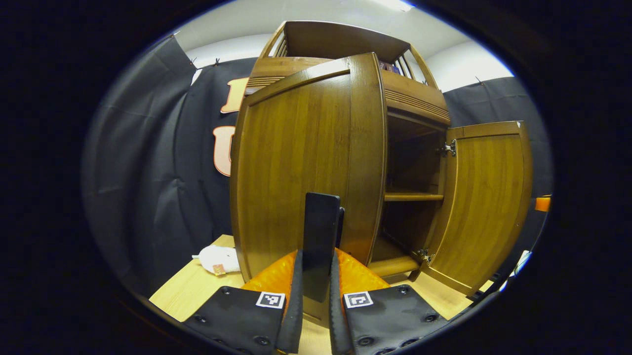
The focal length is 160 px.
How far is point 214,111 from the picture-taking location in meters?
0.745

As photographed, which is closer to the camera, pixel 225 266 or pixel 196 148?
pixel 225 266

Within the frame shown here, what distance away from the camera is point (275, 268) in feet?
0.323

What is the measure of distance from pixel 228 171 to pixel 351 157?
0.812 metres

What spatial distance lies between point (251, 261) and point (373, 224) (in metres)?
0.275

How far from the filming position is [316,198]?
0.132 meters

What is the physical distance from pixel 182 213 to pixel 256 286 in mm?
1025

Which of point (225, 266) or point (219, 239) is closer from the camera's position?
point (225, 266)

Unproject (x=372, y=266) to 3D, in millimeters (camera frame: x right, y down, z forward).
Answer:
(180, 310, 412)

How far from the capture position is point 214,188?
0.795 m

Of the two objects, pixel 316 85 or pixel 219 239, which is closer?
pixel 316 85

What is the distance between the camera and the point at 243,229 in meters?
0.274

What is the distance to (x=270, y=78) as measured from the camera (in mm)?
280

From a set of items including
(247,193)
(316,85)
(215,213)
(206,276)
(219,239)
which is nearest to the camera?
(316,85)

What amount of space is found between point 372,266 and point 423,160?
44.3cm

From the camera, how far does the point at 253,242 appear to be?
258 millimetres

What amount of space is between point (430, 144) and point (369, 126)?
1.491 feet

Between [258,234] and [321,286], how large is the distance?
0.556 ft

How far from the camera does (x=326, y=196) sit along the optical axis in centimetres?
12.7

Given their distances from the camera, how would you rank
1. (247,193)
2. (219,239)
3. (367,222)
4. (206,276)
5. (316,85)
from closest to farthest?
(367,222) < (316,85) < (247,193) < (206,276) < (219,239)

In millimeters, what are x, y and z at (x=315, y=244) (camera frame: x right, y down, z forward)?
(0, 61, 123)

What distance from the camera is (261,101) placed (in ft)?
0.785

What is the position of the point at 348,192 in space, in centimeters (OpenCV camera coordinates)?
(3.2, 1.3, 15.0)
